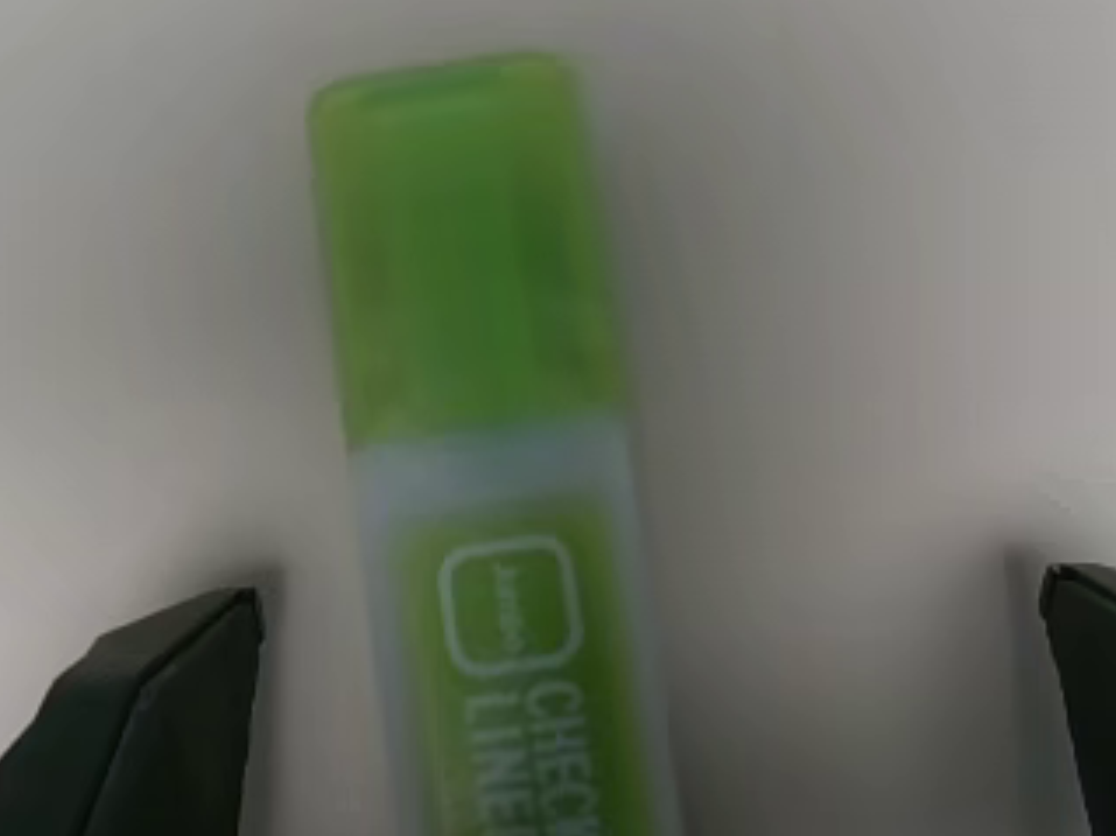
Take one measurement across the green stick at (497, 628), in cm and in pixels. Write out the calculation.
Physical size ~ 2.3 cm
Edges: (374, 644), (645, 609)
Size in the image = sqrt((645 - 374)**2 + (644 - 609)**2) = 273 px
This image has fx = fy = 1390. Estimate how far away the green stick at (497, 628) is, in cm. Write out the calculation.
Depth = focal length * physical size / size in the image = 1390 * 2.3 / 273 = 11.7 cm
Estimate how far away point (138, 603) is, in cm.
12.4
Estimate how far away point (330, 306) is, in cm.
12.4
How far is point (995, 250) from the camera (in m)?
0.124
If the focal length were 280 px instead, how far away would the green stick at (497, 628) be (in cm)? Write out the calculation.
Depth = focal length * physical size / size in the image = 280 * 2.3 / 273 = 2.4 cm
